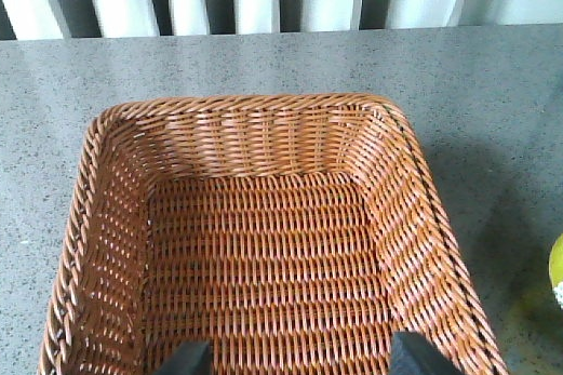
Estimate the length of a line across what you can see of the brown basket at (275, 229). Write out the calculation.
True span: about 24.6 cm
Opposite edges: (50, 305), (479, 305)
Span in the image = 479 - 50 = 429 px
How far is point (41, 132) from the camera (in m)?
0.487
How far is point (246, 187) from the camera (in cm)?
44.1
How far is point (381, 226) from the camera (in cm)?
40.4
